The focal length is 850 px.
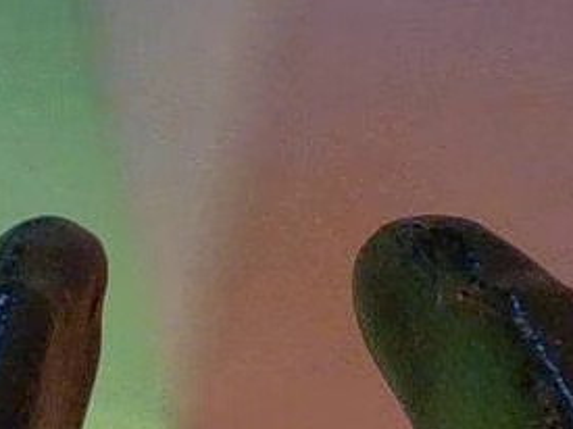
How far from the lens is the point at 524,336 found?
7.4cm

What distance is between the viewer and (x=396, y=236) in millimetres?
98

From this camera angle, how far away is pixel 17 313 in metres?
0.071

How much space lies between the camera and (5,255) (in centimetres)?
8.3

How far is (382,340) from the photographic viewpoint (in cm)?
10.0

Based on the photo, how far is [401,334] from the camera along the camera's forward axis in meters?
0.094

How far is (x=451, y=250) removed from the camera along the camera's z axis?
8.9cm
